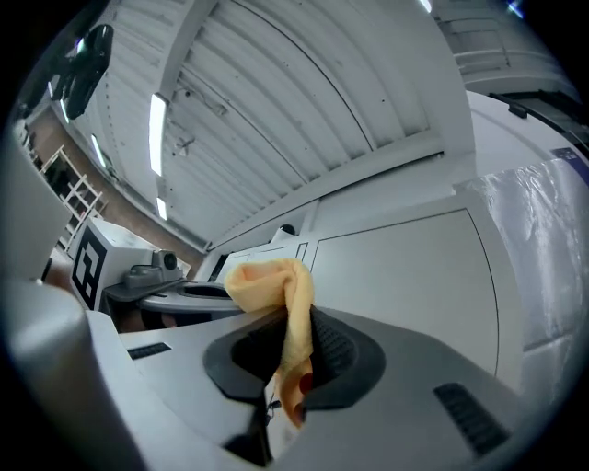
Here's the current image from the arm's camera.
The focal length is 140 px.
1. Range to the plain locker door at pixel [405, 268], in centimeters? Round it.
Depth: 15 cm.
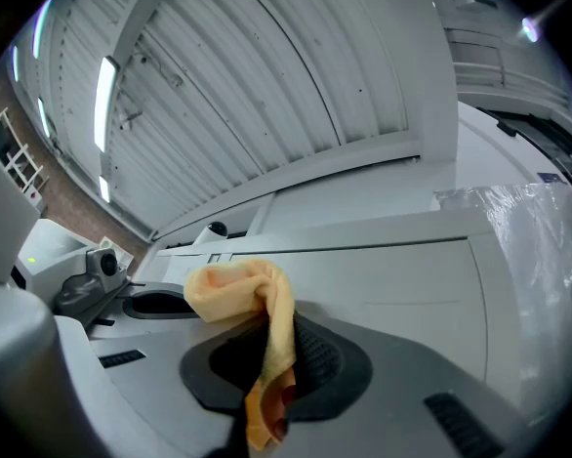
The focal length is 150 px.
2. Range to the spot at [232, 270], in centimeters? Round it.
Depth: 10 cm.
